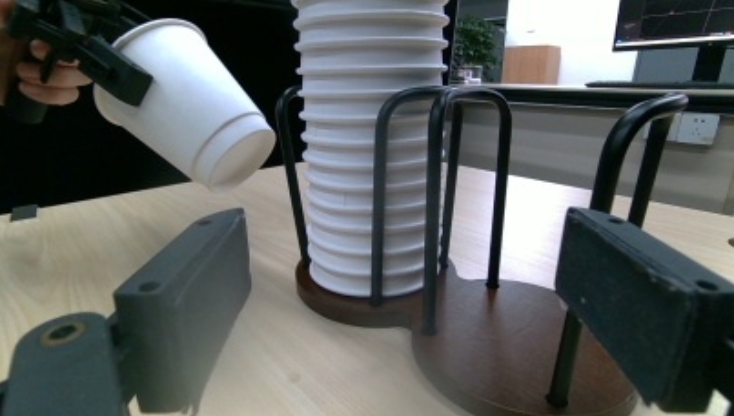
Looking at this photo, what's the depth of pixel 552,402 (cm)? 15.6 cm
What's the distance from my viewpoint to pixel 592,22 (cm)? 371.4 cm
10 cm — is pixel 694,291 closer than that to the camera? Yes
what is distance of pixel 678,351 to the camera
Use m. 0.064 m
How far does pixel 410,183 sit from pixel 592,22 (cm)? 445.5 cm
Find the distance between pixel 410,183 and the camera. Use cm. 21.3 cm
